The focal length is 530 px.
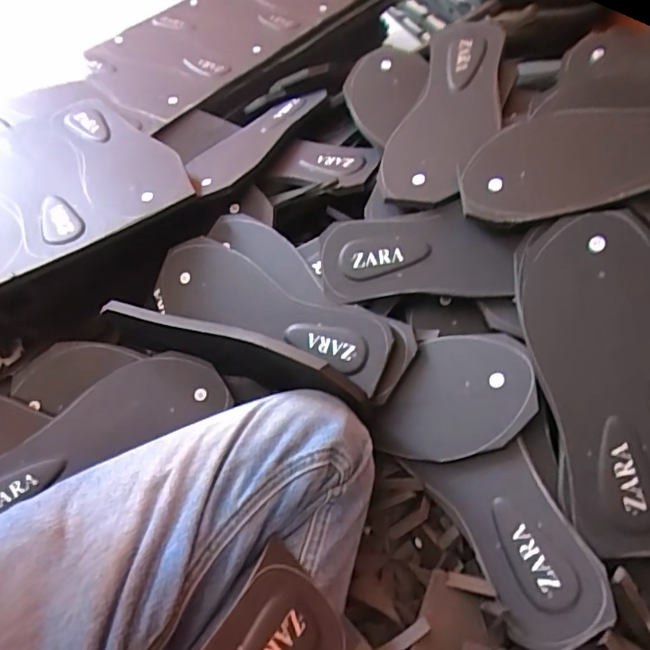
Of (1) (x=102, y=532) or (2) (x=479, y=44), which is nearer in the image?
(1) (x=102, y=532)

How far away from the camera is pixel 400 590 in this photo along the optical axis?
0.406 metres

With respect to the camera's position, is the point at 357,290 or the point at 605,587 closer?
the point at 605,587

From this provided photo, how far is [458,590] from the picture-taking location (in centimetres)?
37.8

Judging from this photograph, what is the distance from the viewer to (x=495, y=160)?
0.450 meters

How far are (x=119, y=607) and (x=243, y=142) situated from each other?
0.491 metres

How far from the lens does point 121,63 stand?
0.747 m

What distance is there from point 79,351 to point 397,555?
0.349m

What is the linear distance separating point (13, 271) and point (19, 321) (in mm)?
113

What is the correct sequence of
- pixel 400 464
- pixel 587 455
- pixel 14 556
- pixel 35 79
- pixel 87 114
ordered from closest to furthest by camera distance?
1. pixel 14 556
2. pixel 587 455
3. pixel 400 464
4. pixel 87 114
5. pixel 35 79

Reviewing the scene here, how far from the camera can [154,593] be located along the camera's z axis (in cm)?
32.2

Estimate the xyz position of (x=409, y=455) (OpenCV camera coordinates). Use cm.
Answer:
(7.1, 10.9, 44.2)

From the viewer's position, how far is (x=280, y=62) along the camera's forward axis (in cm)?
72.3

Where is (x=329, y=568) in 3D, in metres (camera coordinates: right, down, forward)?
(0.003, 0.169, 0.367)

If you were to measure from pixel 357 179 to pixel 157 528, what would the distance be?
0.369 meters

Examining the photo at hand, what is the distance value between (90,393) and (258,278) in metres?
0.187

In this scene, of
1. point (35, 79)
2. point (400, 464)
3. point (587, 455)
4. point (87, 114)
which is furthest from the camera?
point (35, 79)

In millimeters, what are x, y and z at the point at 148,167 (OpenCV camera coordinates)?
(-187, -167, 560)

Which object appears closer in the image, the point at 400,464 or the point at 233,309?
the point at 400,464

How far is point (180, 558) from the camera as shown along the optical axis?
33.1 cm

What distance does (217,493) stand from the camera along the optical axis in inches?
13.80

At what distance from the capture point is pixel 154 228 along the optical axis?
51.1cm

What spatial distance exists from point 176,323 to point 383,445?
0.203 meters
